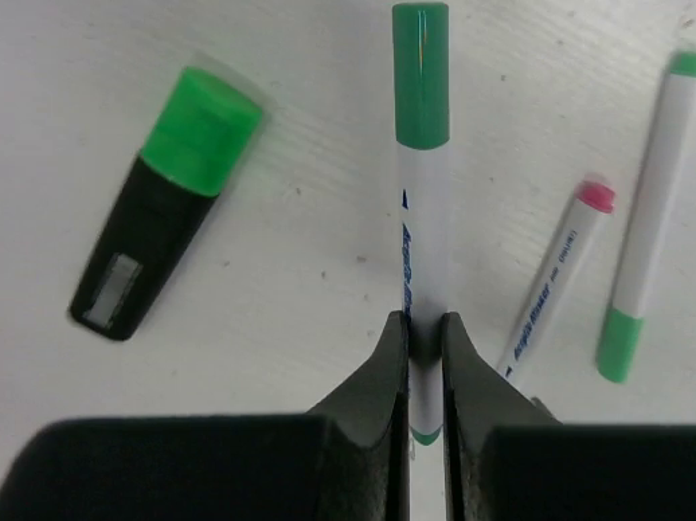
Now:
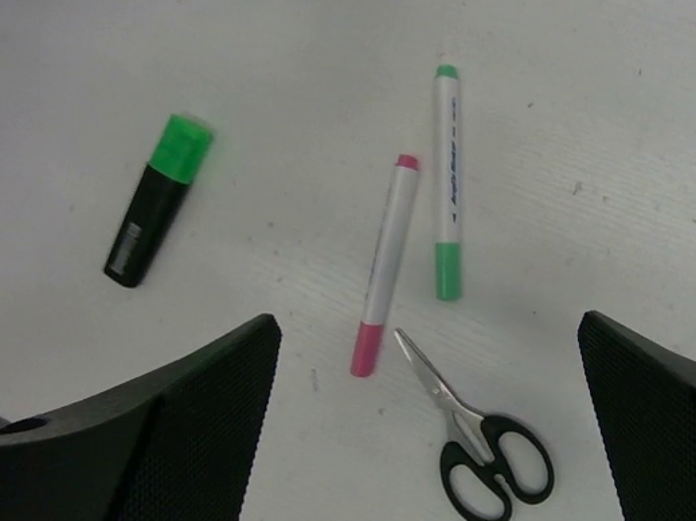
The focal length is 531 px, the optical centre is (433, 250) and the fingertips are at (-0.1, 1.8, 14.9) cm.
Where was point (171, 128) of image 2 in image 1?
[182, 97]
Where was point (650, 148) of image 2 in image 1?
out of view
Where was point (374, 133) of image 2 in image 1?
[550, 138]
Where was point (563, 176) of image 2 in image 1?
out of view
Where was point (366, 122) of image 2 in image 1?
[540, 118]
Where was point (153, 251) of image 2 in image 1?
[156, 290]
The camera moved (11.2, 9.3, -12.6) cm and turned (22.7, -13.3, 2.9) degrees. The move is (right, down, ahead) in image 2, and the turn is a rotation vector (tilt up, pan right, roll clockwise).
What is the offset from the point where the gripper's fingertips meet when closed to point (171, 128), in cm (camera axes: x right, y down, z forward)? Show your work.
Same point in image 1: (182, 97)
Lens distortion: small
Without the rotation = (182, 97) rotated by (-22.7, 13.3, -2.9) degrees = (324, 324)
Parallax in y = 324 - 128 = 196 px
Pixels from centre = 324 - 250 = 74 px
Depth = (focal length * move down - pixels from centre * move ahead) / parallax = (531 * 9.3 - 74 * (-12.6)) / 196 = (4938.3 - (-932.4)) / 196 = 5870.7 / 196 = 30.0 cm
Right of the camera: about -15.1 cm
Down from the camera: about -6.9 cm
From the fingertips = (right, down, depth) - fingertips = (-15.1, -6.9, 30.0) - (-0.1, 1.8, 14.9) = (-15.0, -8.7, 15.1) cm
Is that point where the fingertips would close? no
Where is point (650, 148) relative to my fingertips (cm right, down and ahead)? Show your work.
Same point in image 1: out of view, so can't triangulate
Estimated depth: about 26.6 cm
Right of the camera = (x - centre x) * depth / focal length = (650 - 433) * 26.6 / 531 = 10.9 cm
Down from the camera = (y - centre y) * depth / focal length = (148 - 250) * 26.6 / 531 = -5.1 cm
From the fingertips = (right, down, depth) - fingertips = (10.9, -5.1, 26.6) - (-0.1, 1.8, 14.9) = (11.0, -6.9, 11.7) cm
Is that point where the fingertips would close? no
